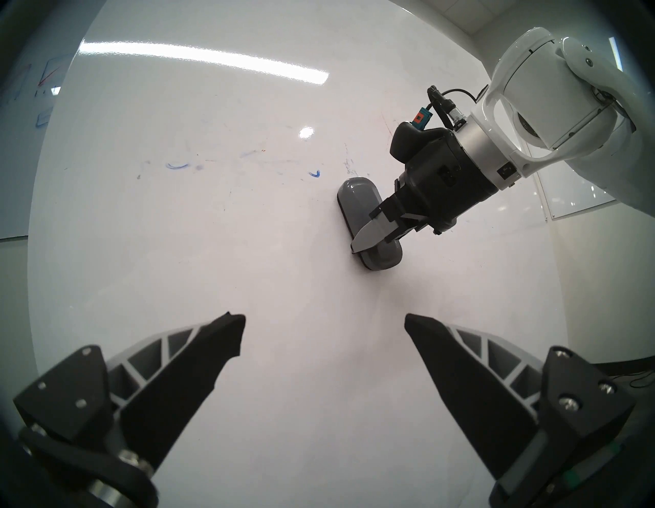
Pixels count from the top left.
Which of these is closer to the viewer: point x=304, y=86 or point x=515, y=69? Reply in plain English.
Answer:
It's point x=515, y=69.
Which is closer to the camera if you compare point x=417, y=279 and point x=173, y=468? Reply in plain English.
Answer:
Point x=173, y=468, it seems.
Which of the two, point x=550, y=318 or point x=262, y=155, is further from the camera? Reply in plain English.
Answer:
My answer is point x=550, y=318.
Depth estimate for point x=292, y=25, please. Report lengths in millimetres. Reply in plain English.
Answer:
It's 360 millimeters away.
